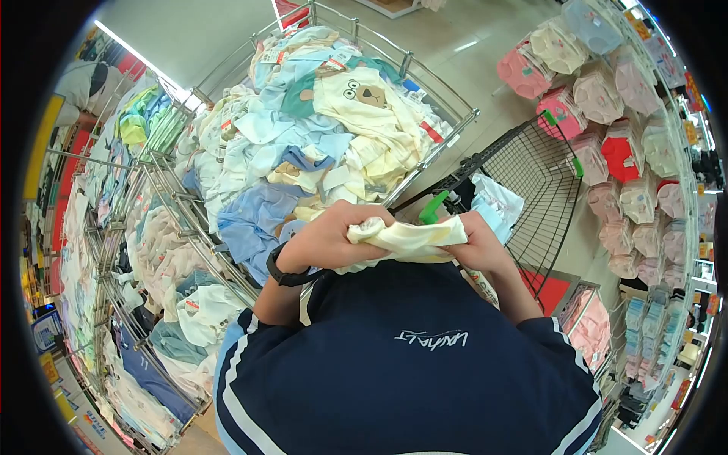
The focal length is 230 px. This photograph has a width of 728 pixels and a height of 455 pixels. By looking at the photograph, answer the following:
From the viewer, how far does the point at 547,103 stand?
100.7 centimetres

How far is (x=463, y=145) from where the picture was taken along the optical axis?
1510mm

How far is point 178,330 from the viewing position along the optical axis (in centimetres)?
52.9

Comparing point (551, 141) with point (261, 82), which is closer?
point (261, 82)

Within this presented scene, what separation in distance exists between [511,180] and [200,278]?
4.549 feet

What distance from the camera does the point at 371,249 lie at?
264 mm

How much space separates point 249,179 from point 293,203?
148mm

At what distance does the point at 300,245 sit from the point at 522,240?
1.002 metres

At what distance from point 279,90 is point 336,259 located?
1.842 feet

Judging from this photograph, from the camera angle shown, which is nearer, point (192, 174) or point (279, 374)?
point (279, 374)

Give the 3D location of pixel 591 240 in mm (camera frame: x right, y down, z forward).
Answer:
(2442, -43, 1783)

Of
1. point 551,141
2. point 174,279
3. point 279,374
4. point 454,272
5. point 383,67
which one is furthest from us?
point 551,141

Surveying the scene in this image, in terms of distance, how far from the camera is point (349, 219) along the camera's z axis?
25.8 centimetres

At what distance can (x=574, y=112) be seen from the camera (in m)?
0.920

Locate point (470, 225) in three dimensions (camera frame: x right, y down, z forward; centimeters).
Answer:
(12.0, -2.4, 28.1)

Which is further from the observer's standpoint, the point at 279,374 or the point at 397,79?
the point at 397,79

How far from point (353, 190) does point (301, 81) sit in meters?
0.349

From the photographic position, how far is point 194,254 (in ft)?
1.713

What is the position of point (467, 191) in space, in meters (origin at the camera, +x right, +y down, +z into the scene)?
(0.405, -0.234, 0.960)

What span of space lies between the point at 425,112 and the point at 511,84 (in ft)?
3.985

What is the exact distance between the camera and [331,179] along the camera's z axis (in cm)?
59.0

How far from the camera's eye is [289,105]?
0.520 m

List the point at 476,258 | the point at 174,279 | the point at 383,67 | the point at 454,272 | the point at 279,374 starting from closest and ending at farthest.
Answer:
the point at 279,374 < the point at 476,258 < the point at 454,272 < the point at 174,279 < the point at 383,67
